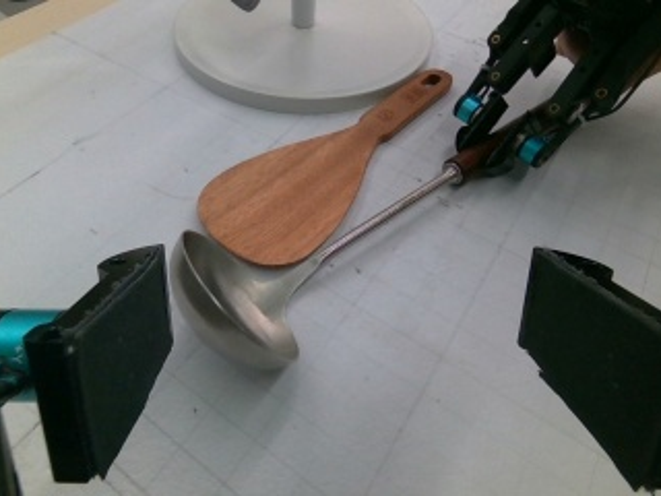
the point at (93, 153) camera depth (cm): 27.4
the point at (331, 352) camera depth (cm): 20.8
the point at (85, 224) camera depth (cm): 24.1
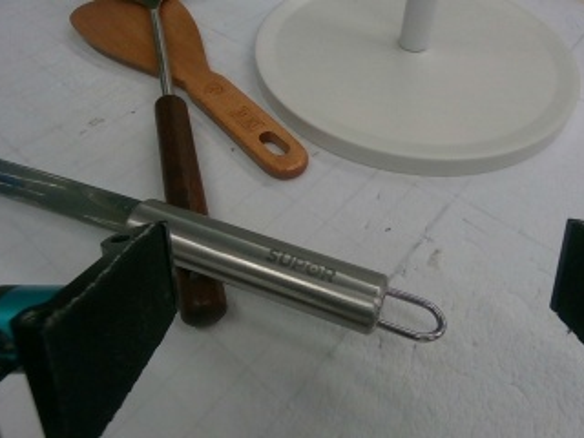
the point at (106, 161) camera depth (cm): 21.6
the point at (557, 125) camera depth (cm): 20.7
the point at (210, 278) camera depth (cm): 15.5
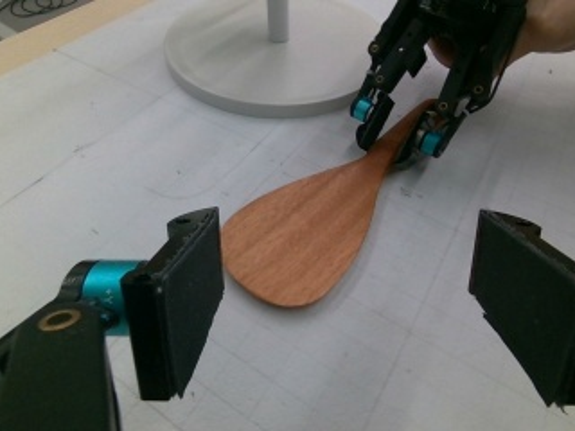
the point at (511, 135) camera depth (cm): 30.1
the point at (268, 383) camera depth (cm): 18.8
the point at (241, 216) camera depth (cm): 24.1
